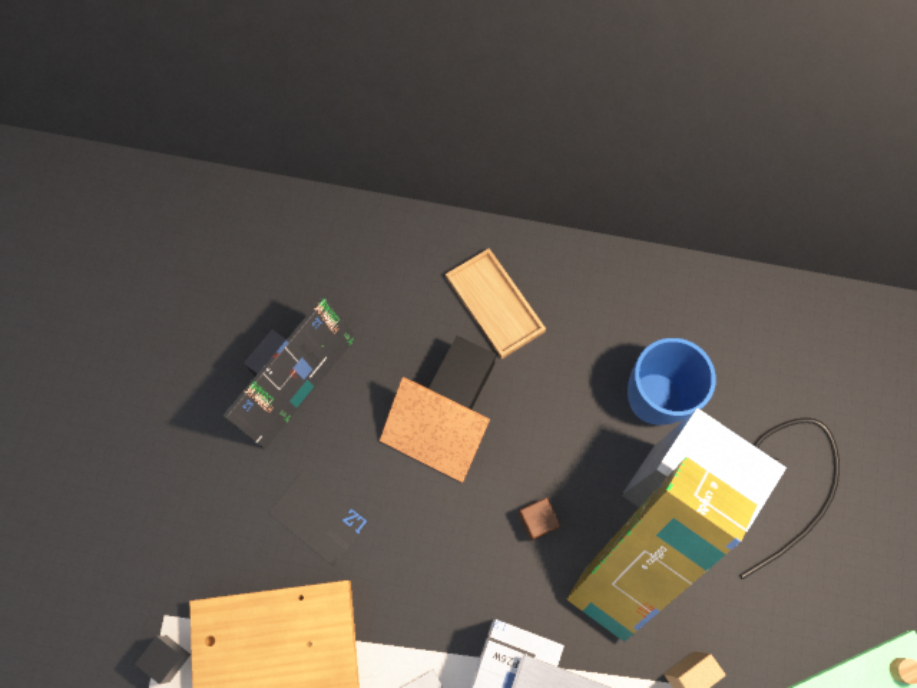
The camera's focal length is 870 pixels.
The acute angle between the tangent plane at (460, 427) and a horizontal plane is 44 degrees.
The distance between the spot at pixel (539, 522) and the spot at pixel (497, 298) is 245 millimeters.
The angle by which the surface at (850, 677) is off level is 0 degrees.
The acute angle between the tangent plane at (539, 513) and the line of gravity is 90 degrees.
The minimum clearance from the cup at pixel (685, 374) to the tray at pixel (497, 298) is 102 millimeters.
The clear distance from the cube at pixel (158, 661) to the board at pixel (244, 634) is 6 millimeters.
